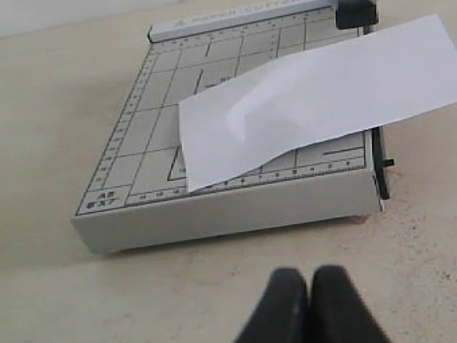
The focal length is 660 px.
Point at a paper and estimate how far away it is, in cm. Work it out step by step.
Location: (397, 73)
Edges: (182, 142), (456, 50)
Apparent size = √((456 − 182)² + (142 − 50)²) = 289 px
Physical size ≈ 17.4 cm
Distance from the camera = focal length × physical size ÷ apparent size = 660 × 17.4 ÷ 289 = 39.7 cm
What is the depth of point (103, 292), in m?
0.387
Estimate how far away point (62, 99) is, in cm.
59.3
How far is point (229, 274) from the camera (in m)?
0.372
